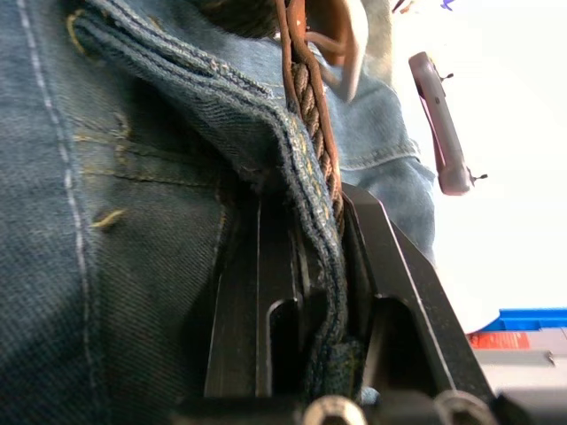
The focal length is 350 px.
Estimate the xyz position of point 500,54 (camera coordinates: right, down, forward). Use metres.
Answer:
(0.334, -0.241, 0.533)

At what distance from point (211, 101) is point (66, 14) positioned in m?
0.036

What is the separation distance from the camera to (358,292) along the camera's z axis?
62 mm

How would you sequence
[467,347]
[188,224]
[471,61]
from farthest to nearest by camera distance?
[471,61], [188,224], [467,347]

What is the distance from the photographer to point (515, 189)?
0.519 meters

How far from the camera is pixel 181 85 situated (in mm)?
67

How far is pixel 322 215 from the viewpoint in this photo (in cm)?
6.4

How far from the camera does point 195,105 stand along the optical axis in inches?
2.78

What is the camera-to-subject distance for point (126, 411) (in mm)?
63

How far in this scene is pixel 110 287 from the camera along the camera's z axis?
0.065 m

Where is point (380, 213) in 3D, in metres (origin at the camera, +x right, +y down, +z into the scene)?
(0.020, 0.001, 0.071)

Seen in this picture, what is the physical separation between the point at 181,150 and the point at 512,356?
501mm

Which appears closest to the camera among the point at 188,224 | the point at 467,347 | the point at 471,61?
the point at 467,347

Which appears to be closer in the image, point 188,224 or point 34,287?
point 34,287

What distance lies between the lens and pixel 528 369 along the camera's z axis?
39.5 centimetres

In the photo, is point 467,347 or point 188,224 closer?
point 467,347

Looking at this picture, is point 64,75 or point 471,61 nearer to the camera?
point 64,75

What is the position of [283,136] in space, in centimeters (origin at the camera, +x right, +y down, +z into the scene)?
(0.0, -1.3, 6.3)

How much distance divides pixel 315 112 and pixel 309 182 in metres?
0.018

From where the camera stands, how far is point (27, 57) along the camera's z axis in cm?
6.5

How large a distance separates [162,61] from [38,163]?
0.030 meters

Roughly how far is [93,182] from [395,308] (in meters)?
0.061

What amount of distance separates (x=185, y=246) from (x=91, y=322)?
25 mm
